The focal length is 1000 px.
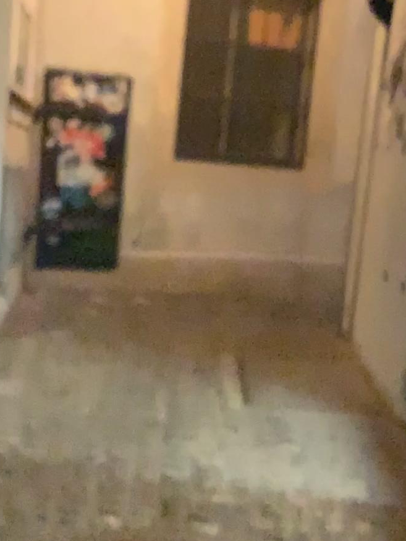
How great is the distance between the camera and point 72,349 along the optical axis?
488 centimetres

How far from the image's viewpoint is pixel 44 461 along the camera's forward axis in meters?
3.41

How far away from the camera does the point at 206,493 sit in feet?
10.8

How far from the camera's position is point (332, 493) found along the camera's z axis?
3.37 m
